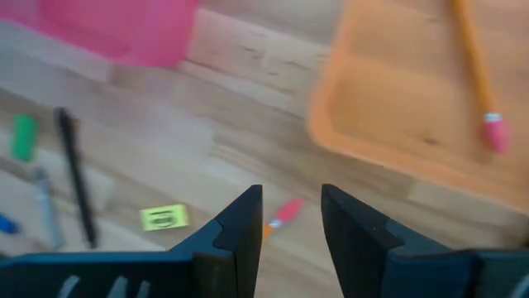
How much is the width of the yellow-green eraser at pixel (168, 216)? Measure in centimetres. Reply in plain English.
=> The breadth of the yellow-green eraser at pixel (168, 216) is about 2.0 cm.
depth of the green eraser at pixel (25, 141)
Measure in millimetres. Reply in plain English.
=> The depth of the green eraser at pixel (25, 141) is 275 mm.
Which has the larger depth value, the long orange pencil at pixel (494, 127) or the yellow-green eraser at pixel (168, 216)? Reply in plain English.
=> Looking at the long orange pencil at pixel (494, 127) and the yellow-green eraser at pixel (168, 216), the one further back is the yellow-green eraser.
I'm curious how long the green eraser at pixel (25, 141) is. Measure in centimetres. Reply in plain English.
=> Based on the photo, the length of the green eraser at pixel (25, 141) is estimated at 4.7 cm.
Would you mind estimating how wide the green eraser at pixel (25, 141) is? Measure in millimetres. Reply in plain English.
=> The green eraser at pixel (25, 141) is roughly 22 mm across.
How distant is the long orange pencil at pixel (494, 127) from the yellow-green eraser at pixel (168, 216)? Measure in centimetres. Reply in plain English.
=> The actual distance between the yellow-green eraser at pixel (168, 216) and the long orange pencil at pixel (494, 127) is close to 28.0 cm.
